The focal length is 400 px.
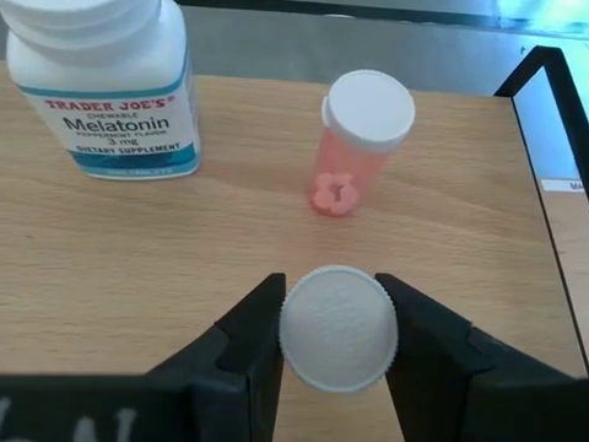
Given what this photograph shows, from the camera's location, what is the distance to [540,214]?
18.4 centimetres

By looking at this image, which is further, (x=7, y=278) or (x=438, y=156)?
(x=438, y=156)

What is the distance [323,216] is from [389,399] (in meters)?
0.076

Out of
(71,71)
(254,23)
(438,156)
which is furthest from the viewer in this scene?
(254,23)

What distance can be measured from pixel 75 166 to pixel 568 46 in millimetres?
2159

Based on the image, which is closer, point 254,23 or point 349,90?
point 349,90

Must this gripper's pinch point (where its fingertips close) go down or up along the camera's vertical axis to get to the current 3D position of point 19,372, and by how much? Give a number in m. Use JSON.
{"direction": "down", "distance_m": 0.033}

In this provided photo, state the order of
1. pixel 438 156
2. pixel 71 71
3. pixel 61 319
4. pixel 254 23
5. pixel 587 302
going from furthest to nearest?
pixel 254 23, pixel 587 302, pixel 438 156, pixel 61 319, pixel 71 71

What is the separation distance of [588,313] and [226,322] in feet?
1.110

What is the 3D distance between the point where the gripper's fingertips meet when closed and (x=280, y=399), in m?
0.056

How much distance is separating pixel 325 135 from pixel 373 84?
21 mm

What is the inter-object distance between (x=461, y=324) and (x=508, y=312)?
107 mm

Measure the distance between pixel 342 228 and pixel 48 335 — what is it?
0.118 meters

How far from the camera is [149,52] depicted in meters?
0.117

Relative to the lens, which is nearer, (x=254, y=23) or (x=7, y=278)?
(x=7, y=278)

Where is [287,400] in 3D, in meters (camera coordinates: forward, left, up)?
(0.138, 0.002, -0.063)

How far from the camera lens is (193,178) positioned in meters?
0.173

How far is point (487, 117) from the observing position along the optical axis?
0.204 metres

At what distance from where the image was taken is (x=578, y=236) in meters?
0.332

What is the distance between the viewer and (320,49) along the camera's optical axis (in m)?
1.506

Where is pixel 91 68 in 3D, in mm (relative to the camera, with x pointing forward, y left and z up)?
(114, 59, 44)

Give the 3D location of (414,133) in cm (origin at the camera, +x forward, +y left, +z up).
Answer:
(19.5, -5.9, 4.3)

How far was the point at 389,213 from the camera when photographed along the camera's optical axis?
0.176 m

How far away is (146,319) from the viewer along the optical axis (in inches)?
5.70

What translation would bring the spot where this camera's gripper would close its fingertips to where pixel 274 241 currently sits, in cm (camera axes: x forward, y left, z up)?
(5.4, 2.0, 1.0)

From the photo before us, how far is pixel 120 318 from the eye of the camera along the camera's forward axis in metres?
0.144

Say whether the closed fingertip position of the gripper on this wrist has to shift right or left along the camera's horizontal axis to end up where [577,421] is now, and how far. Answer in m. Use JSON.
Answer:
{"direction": "right", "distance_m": 0.017}
